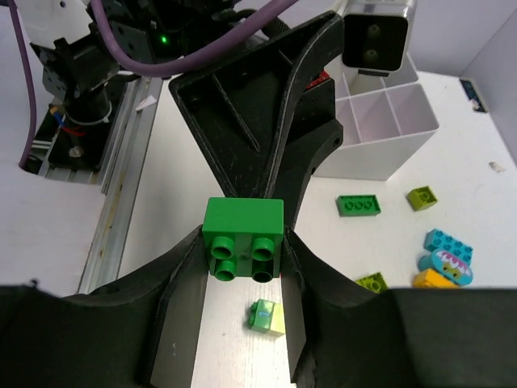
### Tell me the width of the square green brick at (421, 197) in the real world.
It measures about 4.2 cm.

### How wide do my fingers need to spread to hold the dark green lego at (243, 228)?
Something like 3.0 cm.

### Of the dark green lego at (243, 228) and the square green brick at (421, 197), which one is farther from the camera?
Probably the square green brick.

